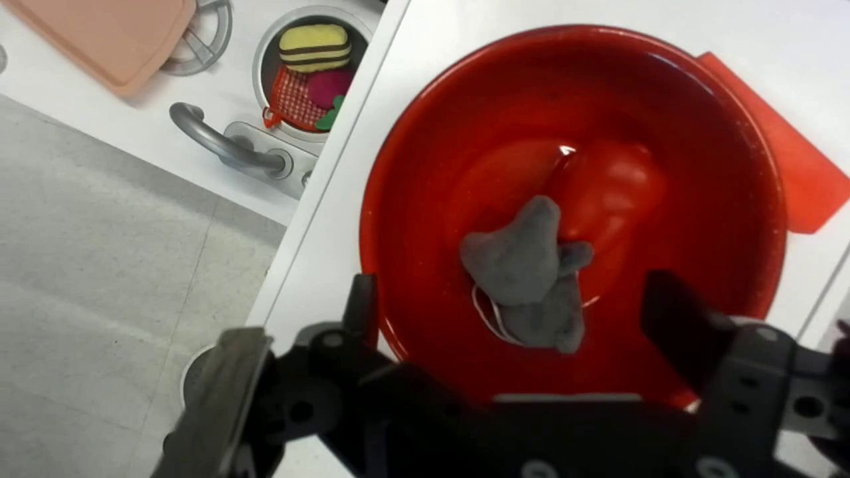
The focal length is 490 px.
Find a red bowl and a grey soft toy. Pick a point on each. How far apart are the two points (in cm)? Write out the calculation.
Red bowl: pixel (576, 83), depth: about 20.4 cm
Grey soft toy: pixel (509, 256), depth: about 21.0 cm
Gap across the image: about 7.8 cm
Depth gap = 21.0 - 20.4 = 0.6 cm
Distance = sqrt(gap across the image^2 + depth gap^2) = sqrt(7.8^2 + 0.6^2) = 7.8 cm
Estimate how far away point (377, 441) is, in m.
0.097
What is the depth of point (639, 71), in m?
0.193
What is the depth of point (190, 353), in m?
1.146
